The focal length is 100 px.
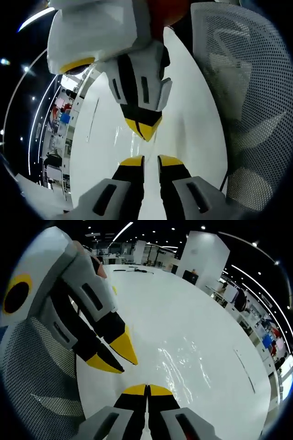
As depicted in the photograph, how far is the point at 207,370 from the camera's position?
22.0 centimetres

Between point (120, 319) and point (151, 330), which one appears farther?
point (151, 330)

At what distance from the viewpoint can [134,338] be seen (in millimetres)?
240

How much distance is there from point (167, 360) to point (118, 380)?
119mm

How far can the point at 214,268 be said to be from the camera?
152.1 centimetres

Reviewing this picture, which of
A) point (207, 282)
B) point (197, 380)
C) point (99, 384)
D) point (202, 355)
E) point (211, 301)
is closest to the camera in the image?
point (99, 384)

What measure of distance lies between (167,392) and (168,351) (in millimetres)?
159

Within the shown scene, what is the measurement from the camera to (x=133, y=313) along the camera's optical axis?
0.309m

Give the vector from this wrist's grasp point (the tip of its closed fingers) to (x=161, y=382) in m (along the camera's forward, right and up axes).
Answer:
(0.053, 0.019, -0.039)

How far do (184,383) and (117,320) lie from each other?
0.630 ft

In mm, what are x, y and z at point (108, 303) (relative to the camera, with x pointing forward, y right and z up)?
(70, -31, 26)

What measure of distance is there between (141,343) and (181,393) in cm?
15.2

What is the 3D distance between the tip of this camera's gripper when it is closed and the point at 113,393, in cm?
8.8

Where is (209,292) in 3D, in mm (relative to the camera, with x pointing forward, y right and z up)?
(1996, 1681, 1162)

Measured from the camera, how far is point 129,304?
13.48 inches

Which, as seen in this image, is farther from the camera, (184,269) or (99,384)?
(184,269)

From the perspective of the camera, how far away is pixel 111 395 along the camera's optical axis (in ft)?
0.465

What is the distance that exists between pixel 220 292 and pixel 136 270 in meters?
2.073

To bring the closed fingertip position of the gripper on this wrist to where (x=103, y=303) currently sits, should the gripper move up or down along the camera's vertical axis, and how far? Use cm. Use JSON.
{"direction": "up", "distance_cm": 8.2}

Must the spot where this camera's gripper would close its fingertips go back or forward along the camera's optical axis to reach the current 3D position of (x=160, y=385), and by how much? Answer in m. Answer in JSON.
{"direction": "forward", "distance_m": 0.047}

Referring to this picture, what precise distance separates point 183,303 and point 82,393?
545 millimetres

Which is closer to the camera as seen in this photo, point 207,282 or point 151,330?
point 151,330

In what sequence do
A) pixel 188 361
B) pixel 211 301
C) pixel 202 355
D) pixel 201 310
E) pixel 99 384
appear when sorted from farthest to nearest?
pixel 211 301, pixel 201 310, pixel 202 355, pixel 188 361, pixel 99 384

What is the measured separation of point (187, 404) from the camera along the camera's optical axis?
15.2 cm

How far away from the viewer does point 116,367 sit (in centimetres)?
10.4

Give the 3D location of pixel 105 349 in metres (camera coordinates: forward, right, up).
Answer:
(0.098, -0.046, -0.014)

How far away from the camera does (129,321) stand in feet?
0.923
